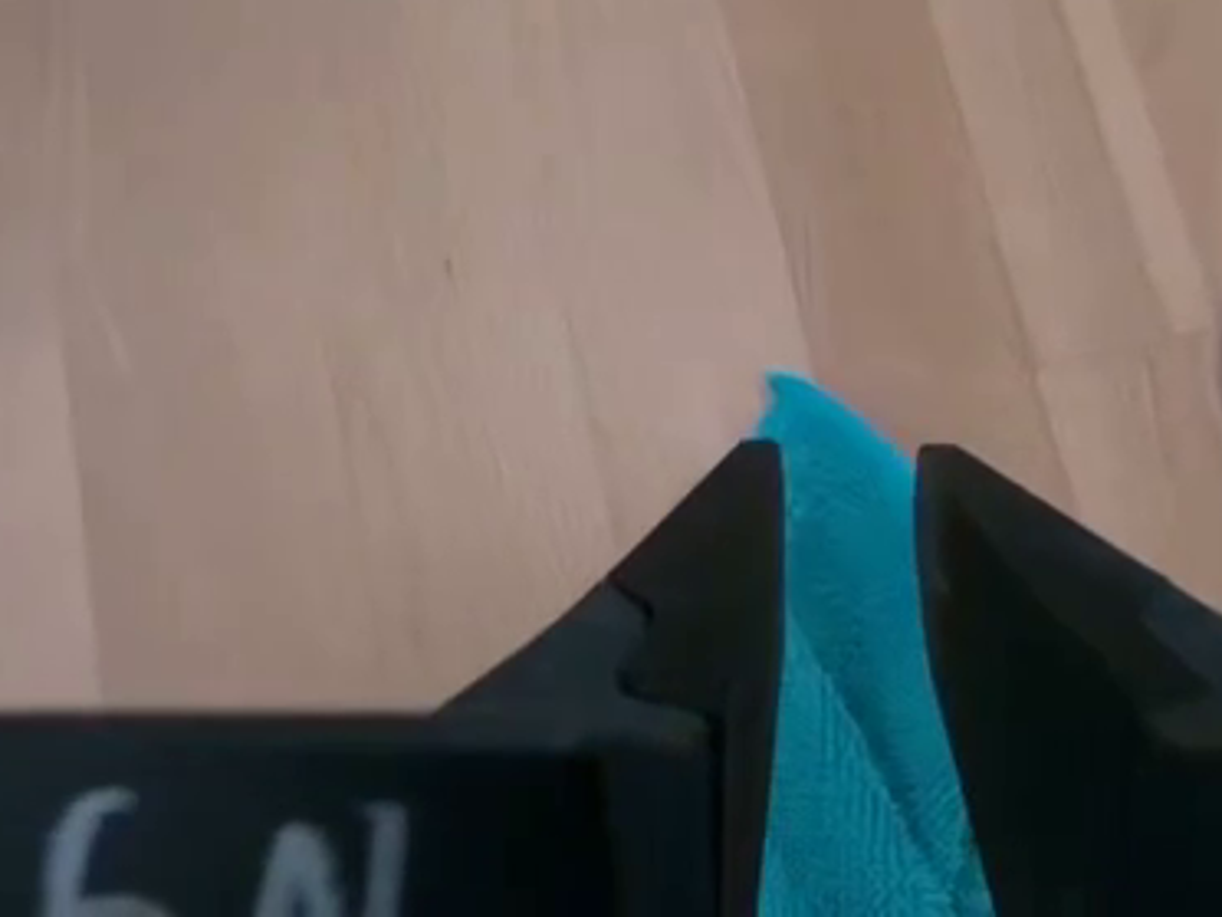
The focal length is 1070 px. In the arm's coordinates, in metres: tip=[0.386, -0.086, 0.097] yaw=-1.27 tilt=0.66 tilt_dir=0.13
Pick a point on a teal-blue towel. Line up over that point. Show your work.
Teal-blue towel: pixel (845, 622)
Spot straight below the gripper: (748, 574)
Gap right in the image ≈ 0.017 m
Gap up in the image ≈ -0.008 m
Image right, in the arm's axes = (cos(yaw), sin(yaw)) = (cos(-1.27), sin(-1.27)) = (0.296, -0.955)
Image up, in the arm's axes = (-sin(yaw), cos(yaw)) = (0.955, 0.296)
Move = gap right × image right + gap up × image up = 0.017 × (0.296, -0.955) + (-0.008) × (0.955, 0.296) = (-0.003, -0.019) m
Goal = tip + move = (0.386, -0.086) + (-0.003, -0.019) = (0.383, -0.105) m
Length of the move = √((-0.003)² + (-0.019)²) = 0.019 m
Lined up already (within 0.02 m)? 0.019 < 0.02, so yes
